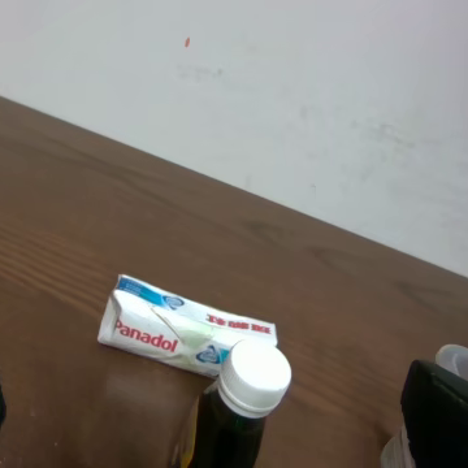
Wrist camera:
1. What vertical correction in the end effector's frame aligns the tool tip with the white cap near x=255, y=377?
Move 64 mm down.
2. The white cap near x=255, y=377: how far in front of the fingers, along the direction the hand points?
That'd be 66 mm.
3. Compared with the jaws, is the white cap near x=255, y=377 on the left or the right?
Right for the white cap near x=255, y=377.
